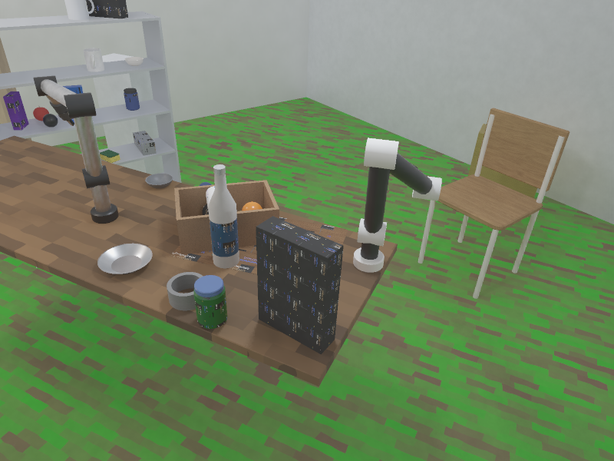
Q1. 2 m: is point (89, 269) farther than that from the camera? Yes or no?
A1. No

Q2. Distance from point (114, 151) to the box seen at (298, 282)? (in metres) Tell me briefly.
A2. A string stretched from the box seen at (298, 282) to point (114, 151) would measure 2.09 m.

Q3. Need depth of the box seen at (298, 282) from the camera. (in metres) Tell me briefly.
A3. In this image, the depth of the box seen at (298, 282) is roughly 0.99 m.

